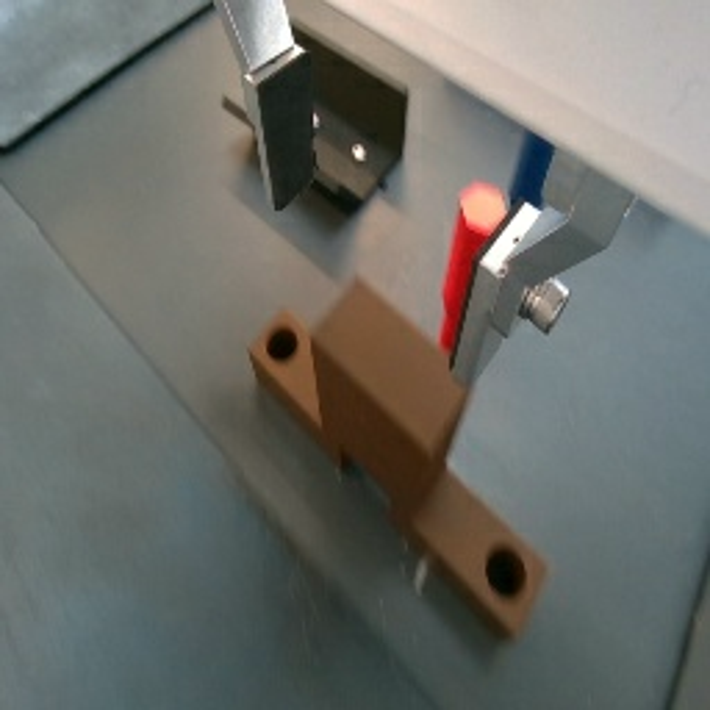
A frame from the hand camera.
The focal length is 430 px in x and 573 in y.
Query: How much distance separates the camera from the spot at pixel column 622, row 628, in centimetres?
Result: 22.0 centimetres.
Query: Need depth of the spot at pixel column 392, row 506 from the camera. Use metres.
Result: 0.224 metres.
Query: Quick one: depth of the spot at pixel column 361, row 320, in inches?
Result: 6.9 inches.
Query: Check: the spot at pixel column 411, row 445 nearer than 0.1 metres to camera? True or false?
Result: False.
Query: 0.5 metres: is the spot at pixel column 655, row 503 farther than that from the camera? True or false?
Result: False.
